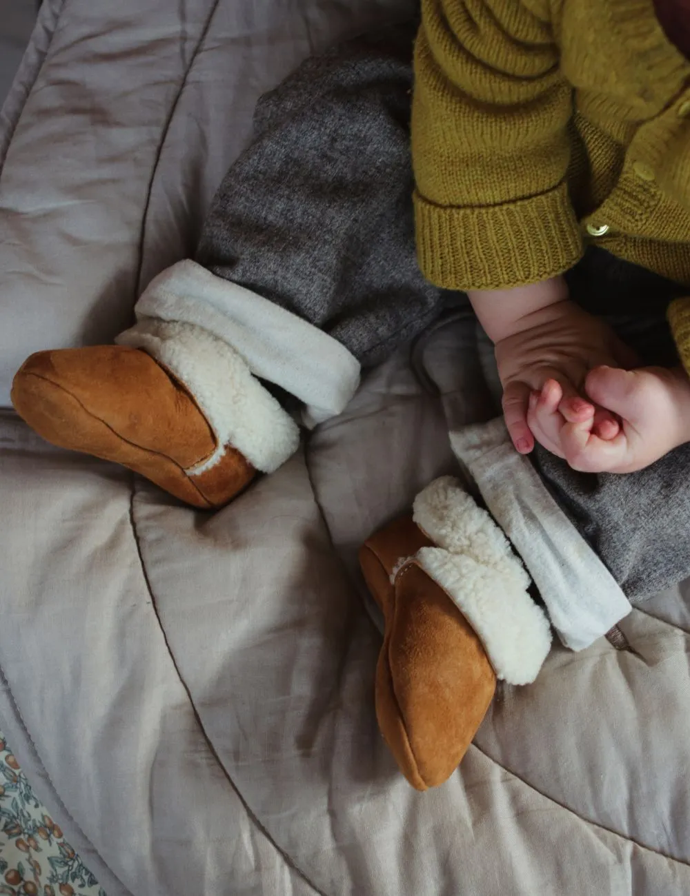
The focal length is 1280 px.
From where the camera stands, is point (604, 157) or point (404, 388) closer? Answer in a sentence.
Answer: Point (604, 157) is nearer.
distance the tan suede bootie at (446, 627) and the ribbed knit cuff at (497, 241)
Tell me briefly.
Answer: Around 16.1 centimetres.
what depth is the tan suede bootie at (446, 627) at
Answer in a sentence.
Answer: The tan suede bootie at (446, 627) sits about 51.0 centimetres away.
Estimate the camera's range to the ribbed knit cuff at (497, 241). Tell me briefly.
Answer: Around 53.2 centimetres.
the depth at point (598, 739)? Tell me briefly.
Answer: Maybe 51.9 centimetres.
How far away does point (359, 165) sit from the point where this was shot? Answer in a sentence.
Answer: That's 57.2 centimetres.
